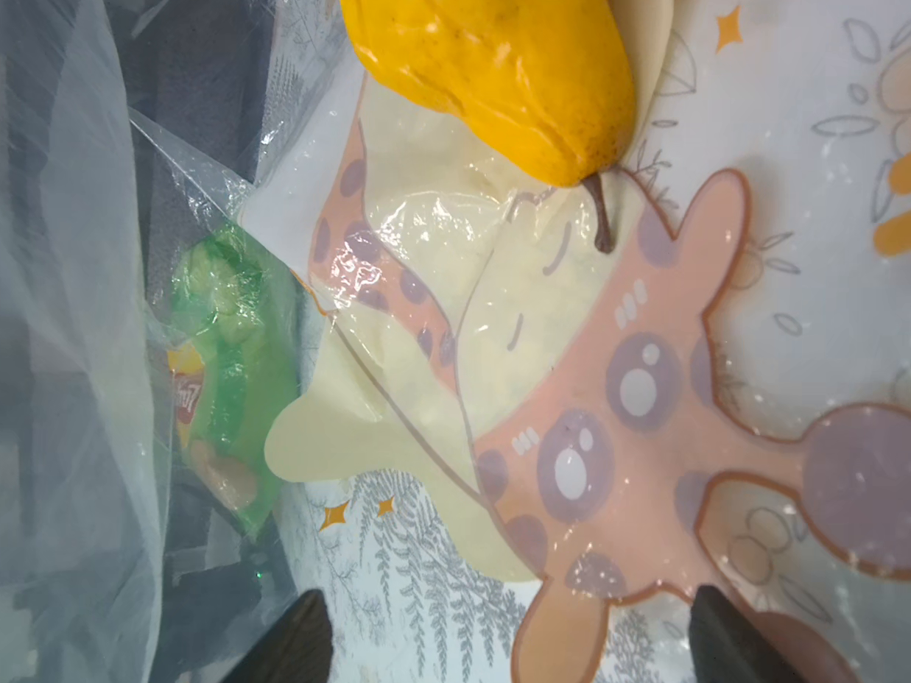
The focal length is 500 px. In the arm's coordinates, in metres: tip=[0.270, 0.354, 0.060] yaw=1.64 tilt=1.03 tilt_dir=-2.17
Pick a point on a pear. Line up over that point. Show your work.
Pear: at (479, 25)
Spot straight below the gripper: (656, 562)
Gap right in the image ≈ -0.011 m
Gap up in the image ≈ 0.118 m
Image right, in the arm's axes = (cos(yaw), sin(yaw)) = (cos(1.64), sin(1.64)) = (-0.069, 0.998)
Image up, in the arm's axes = (-sin(yaw), cos(yaw)) = (-0.998, -0.069)
Move = gap right × image right + gap up × image up = -0.011 × (-0.069, 0.998) + 0.118 × (-0.998, -0.069) = (-0.117, -0.019) m
New position = tip + move = (0.270, 0.354) + (-0.117, -0.019) = (0.153, 0.335) m
Distance to move = √((-0.117)² + (-0.019)²) = 0.119 m
Already lined up (within 0.02 m)? 0.119 ≥ 0.02, so no
